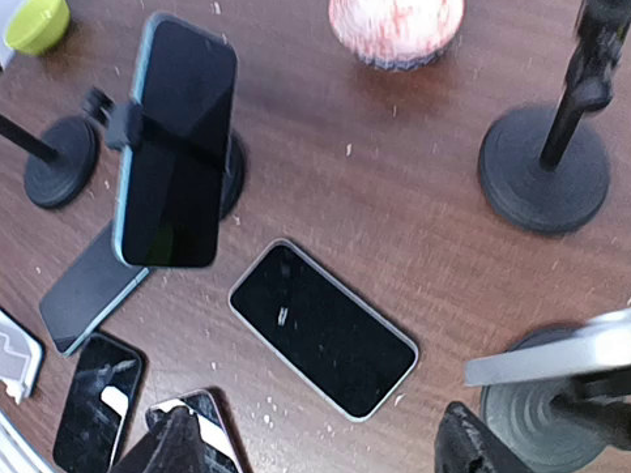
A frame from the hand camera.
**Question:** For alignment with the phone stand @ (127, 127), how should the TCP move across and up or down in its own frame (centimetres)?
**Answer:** 9.8 cm left / 2.9 cm up.

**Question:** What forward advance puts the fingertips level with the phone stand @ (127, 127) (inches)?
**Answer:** 5.9 in.

